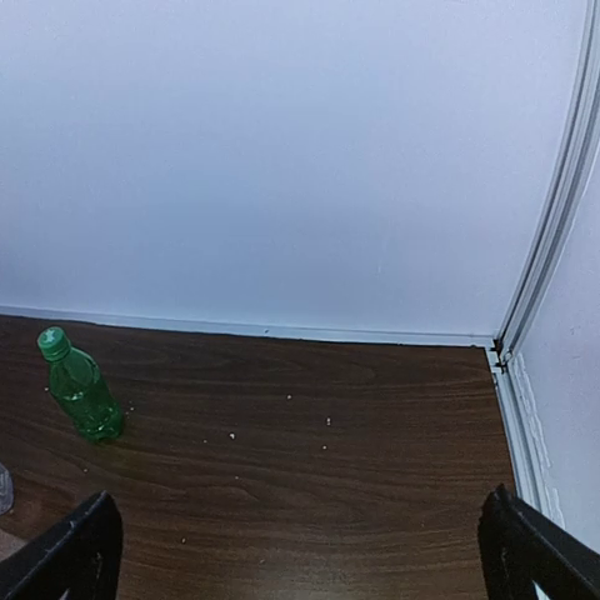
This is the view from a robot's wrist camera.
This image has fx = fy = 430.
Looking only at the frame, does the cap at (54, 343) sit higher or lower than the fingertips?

higher

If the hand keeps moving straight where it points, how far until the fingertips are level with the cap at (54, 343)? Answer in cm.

approximately 25.1 cm

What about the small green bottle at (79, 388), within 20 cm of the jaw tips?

no

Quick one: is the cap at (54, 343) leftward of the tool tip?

yes

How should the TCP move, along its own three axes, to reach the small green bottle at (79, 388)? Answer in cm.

left by 22.4 cm, down by 15.5 cm, forward by 25.8 cm

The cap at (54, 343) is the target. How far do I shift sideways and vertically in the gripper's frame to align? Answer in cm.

left by 23.4 cm, down by 9.8 cm

